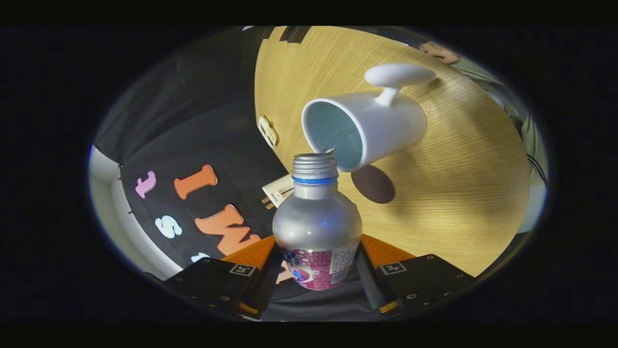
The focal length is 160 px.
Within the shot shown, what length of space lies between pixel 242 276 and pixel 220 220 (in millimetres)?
677

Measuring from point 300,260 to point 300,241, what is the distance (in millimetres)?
21

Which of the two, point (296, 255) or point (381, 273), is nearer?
point (381, 273)

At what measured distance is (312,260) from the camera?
94 millimetres

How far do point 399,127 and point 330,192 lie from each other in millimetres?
71

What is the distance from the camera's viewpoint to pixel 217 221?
0.606 meters

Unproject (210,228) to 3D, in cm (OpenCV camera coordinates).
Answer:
(-46.3, 25.2, 58.9)

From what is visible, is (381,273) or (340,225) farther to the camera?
(340,225)

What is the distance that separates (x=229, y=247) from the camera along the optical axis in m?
0.612

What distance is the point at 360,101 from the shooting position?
0.085 m

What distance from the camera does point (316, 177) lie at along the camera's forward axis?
9.2 cm

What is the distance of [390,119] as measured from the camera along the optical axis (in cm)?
8.8

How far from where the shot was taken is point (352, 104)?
0.083 metres

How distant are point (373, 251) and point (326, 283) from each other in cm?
5.6

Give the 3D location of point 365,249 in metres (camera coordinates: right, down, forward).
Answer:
(0.041, 0.059, 0.103)

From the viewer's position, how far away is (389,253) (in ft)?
0.301

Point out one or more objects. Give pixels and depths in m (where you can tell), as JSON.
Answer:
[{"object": "dark round coaster", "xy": [372, 184]}, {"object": "silver bottle", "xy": [316, 217], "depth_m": 0.092}, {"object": "small beige tag", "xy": [267, 130]}, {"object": "white cup", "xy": [372, 128]}, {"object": "wooden table", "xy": [458, 183]}, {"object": "white power plug", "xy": [276, 193]}]
